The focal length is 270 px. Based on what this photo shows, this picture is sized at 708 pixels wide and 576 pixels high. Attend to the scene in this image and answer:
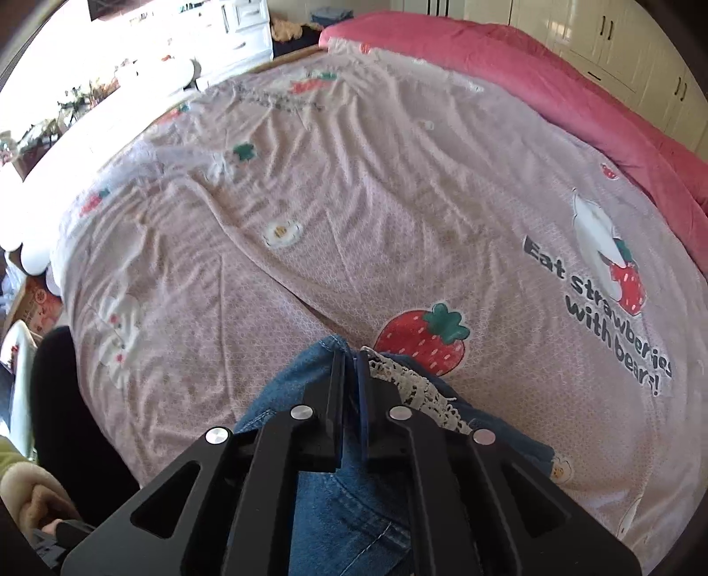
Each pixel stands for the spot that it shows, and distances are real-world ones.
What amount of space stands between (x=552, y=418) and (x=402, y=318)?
146 millimetres

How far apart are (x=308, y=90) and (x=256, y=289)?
0.407 m

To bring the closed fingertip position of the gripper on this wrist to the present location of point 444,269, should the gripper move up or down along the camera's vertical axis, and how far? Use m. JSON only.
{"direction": "up", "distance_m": 0.055}

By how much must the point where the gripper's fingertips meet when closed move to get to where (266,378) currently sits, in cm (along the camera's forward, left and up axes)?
(4.3, 5.9, -2.3)

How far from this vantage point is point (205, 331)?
0.188 meters

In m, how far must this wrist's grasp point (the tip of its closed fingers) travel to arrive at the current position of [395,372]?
0.023

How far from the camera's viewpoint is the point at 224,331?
0.188m

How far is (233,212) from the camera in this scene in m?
0.252

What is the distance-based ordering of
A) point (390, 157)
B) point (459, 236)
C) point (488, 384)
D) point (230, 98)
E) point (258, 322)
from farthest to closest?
point (230, 98) → point (390, 157) → point (459, 236) → point (258, 322) → point (488, 384)

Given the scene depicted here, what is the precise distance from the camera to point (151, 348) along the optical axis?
0.596 feet

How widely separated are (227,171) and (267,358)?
0.234m

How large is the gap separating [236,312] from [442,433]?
0.572 feet

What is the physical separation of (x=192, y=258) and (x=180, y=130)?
0.319 meters

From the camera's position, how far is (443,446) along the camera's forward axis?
61 millimetres

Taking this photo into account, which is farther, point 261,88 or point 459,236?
point 261,88

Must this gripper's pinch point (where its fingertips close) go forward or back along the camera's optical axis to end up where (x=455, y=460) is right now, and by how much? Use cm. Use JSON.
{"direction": "back", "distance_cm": 6.5}

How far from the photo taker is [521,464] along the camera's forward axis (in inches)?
2.03

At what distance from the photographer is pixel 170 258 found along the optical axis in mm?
223

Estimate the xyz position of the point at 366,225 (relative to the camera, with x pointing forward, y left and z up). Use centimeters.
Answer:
(23.5, -1.3, 5.8)

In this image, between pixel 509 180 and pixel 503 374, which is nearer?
pixel 503 374

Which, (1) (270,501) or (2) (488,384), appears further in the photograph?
(2) (488,384)

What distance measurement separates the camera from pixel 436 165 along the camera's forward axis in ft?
0.888

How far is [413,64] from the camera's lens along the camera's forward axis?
0.416m

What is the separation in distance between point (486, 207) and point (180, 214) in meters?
0.331

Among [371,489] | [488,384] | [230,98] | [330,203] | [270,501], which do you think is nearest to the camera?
[270,501]

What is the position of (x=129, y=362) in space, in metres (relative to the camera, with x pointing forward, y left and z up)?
(0.176, 0.199, -0.063)

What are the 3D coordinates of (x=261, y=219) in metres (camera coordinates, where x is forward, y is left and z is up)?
(0.245, 0.087, 0.070)
